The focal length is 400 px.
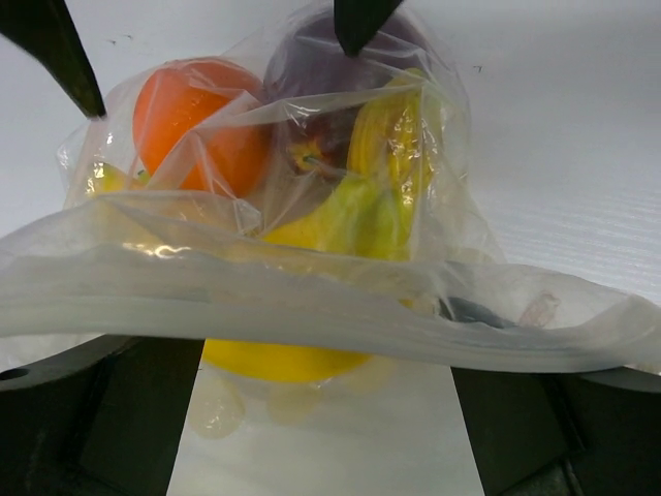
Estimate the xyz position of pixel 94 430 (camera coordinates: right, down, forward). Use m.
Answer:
(-0.046, 0.035, 0.077)

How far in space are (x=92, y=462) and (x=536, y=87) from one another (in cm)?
23.4

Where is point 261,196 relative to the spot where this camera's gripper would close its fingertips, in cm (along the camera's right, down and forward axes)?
(-2.5, -4.1, 0.7)

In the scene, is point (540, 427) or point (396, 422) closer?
point (540, 427)

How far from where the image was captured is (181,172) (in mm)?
152

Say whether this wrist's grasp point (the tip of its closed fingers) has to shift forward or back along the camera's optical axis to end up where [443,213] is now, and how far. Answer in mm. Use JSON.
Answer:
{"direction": "forward", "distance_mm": 54}

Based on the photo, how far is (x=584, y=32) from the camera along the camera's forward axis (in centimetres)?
20.4

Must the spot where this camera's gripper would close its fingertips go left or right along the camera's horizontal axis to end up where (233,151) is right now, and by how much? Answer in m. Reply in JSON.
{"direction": "left", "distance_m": 0.036}

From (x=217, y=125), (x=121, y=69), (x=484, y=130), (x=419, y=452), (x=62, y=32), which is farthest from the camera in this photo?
(x=121, y=69)

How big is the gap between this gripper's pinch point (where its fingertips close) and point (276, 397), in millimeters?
88

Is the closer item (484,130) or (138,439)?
(138,439)

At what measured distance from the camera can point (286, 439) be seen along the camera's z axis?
203 millimetres

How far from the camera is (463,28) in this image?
228 millimetres

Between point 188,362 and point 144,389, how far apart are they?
1.21 inches

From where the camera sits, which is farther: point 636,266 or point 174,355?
point 636,266

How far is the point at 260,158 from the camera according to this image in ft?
0.521

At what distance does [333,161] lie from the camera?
16.1cm

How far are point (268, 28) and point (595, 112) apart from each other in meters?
0.214

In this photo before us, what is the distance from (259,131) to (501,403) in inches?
4.96

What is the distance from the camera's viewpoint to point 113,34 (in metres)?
0.344

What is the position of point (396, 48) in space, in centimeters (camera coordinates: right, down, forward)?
(3.3, -10.6, 20.9)

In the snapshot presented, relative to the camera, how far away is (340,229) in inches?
6.12

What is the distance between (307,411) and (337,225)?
0.103 metres

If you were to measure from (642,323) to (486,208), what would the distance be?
0.081 meters

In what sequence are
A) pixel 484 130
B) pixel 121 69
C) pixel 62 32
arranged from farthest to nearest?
pixel 121 69
pixel 484 130
pixel 62 32

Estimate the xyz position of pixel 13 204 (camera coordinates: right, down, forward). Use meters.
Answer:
(-0.265, -0.040, 0.331)

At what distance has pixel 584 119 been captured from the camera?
193mm
